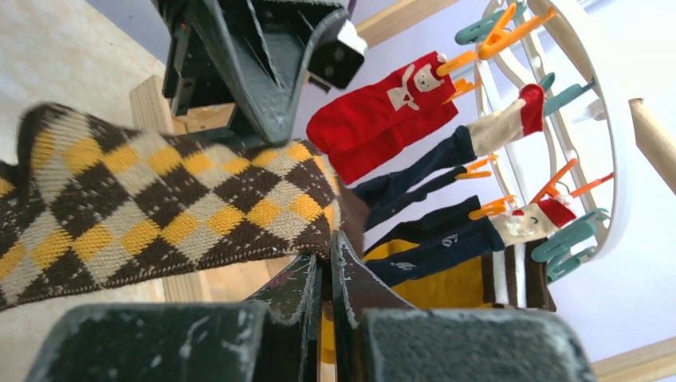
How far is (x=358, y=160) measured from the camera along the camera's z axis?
58.3 centimetres

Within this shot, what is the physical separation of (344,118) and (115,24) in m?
0.437

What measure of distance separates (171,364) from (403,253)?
323 millimetres

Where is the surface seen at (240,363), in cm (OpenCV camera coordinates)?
(-0.9, 1.5, 3.0)

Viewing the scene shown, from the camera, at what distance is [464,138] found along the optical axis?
26.7 centimetres

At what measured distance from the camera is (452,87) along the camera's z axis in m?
0.498

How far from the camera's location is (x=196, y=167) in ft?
0.468

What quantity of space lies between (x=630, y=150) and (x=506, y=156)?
0.943 ft

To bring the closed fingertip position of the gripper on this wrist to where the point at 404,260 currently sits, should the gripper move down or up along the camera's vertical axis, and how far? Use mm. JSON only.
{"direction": "down", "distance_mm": 44}

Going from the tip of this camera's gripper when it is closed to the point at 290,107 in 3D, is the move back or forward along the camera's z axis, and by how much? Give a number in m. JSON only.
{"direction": "forward", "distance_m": 0.022}

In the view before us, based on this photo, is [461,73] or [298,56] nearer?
[298,56]

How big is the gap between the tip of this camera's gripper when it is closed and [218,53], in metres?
0.104

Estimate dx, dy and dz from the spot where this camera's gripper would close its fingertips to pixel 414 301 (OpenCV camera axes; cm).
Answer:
(8.6, 9.5, 21.7)

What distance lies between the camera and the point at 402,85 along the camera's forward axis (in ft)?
1.696

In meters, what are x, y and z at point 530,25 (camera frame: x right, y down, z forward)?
(0.173, -0.151, 0.308)

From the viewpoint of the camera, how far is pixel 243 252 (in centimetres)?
11.6

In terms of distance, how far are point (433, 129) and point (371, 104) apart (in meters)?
0.111

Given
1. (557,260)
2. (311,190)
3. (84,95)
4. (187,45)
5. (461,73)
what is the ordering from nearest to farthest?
(311,190) < (187,45) < (557,260) < (84,95) < (461,73)

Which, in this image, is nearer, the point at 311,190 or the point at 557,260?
the point at 311,190

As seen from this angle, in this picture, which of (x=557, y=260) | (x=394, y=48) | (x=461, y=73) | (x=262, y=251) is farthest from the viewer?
(x=394, y=48)

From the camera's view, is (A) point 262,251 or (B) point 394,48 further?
(B) point 394,48

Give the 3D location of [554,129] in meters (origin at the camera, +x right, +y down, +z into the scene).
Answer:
(0.226, -0.067, 0.357)

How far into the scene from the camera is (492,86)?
49.1cm

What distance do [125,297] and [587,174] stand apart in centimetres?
47.2

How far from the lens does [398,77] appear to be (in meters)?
0.516

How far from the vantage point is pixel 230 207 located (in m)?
0.130
